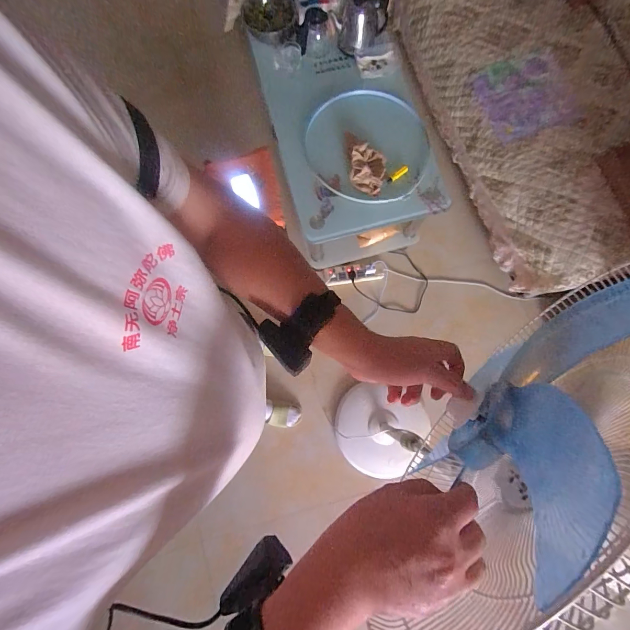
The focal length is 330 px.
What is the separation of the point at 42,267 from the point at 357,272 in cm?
138.0

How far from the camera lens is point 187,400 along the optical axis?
29.6cm

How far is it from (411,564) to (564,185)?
1.445 meters

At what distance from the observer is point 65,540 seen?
19.6 cm

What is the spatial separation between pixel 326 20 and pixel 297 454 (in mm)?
1731

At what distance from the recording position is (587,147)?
1.289 metres

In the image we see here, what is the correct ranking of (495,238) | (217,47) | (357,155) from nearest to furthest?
(357,155) < (217,47) < (495,238)

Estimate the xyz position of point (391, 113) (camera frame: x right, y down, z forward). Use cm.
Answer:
(29.6, -77.9, 128.6)

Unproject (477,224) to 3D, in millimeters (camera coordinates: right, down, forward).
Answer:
(759, -423, 1550)

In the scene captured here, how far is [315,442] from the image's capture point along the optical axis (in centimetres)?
143.6

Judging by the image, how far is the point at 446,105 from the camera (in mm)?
1565

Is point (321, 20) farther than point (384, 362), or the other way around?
point (321, 20)

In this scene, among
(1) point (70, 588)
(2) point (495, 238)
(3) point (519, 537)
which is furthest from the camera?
(2) point (495, 238)

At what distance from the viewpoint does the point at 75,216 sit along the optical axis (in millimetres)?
191

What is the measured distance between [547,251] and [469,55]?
3.247 feet

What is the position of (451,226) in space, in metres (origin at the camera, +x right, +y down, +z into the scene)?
(0.655, -0.424, 1.599)

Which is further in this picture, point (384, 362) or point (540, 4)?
point (540, 4)

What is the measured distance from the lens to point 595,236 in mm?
1247

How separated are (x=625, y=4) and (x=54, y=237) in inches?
90.52

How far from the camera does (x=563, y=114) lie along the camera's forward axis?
133.9 centimetres

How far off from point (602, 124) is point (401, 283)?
98.8 cm

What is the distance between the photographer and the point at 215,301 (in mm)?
323

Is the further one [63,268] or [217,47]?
[217,47]
